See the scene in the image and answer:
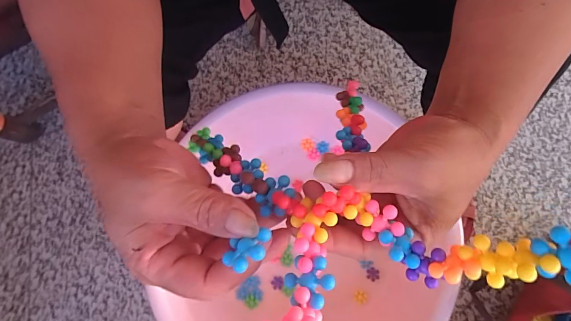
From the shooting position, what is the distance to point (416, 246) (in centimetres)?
17.7

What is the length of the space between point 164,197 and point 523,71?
0.763 feet

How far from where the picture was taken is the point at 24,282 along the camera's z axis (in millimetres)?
724

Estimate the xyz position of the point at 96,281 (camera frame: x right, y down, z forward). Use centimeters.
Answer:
(-37.2, 23.9, 71.1)

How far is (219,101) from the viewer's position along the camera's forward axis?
76.4 cm

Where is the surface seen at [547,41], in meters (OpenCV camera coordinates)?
(0.177, -0.080, 0.213)

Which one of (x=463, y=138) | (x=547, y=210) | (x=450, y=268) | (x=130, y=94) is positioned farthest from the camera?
(x=547, y=210)

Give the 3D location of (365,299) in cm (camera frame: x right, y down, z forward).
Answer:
(15.3, 26.1, 64.4)

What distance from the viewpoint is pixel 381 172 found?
0.175m

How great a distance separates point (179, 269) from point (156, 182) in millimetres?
47

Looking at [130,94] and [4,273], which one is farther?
[4,273]

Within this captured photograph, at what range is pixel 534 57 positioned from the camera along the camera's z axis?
21.2 centimetres

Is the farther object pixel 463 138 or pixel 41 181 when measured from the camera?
pixel 41 181

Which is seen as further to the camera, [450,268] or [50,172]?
[50,172]

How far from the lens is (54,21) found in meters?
0.241

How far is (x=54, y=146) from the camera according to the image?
2.527 feet

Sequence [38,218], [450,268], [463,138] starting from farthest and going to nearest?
[38,218] > [463,138] > [450,268]

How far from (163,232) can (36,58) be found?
833 mm

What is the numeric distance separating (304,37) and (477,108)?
0.620 meters

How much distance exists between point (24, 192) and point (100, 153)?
2.359ft

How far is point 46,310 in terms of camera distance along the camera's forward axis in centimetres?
71.3

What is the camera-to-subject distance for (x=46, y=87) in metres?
0.782

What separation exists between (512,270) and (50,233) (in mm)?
834
